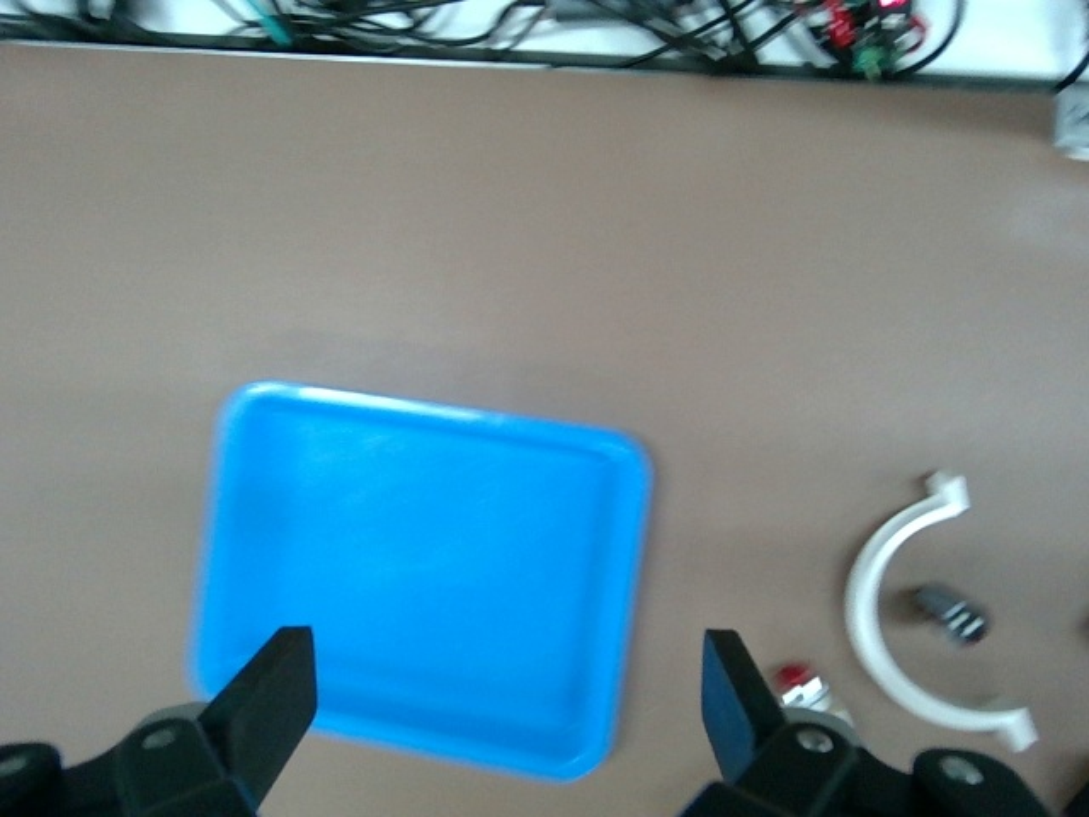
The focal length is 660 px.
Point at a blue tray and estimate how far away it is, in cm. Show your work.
Pixel: (451, 545)
Edge pixels: (206, 549), (630, 611)
Apparent size = √((630 − 206)² + (611 − 549)²) = 429 px
Real size ≈ 33.6 cm
Distance = focal length × real size ÷ apparent size = 660 × 33.6 ÷ 429 = 51.7 cm
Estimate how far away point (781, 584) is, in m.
0.497
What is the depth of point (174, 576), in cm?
53.9
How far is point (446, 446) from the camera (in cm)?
51.5
